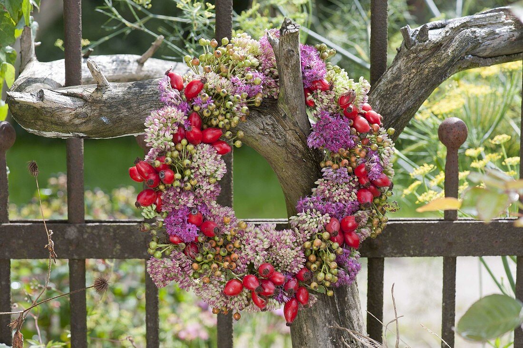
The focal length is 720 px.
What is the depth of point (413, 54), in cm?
83.2
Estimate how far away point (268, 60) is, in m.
0.79
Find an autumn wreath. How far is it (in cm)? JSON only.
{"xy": [200, 166], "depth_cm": 75.3}
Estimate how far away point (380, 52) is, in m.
0.89
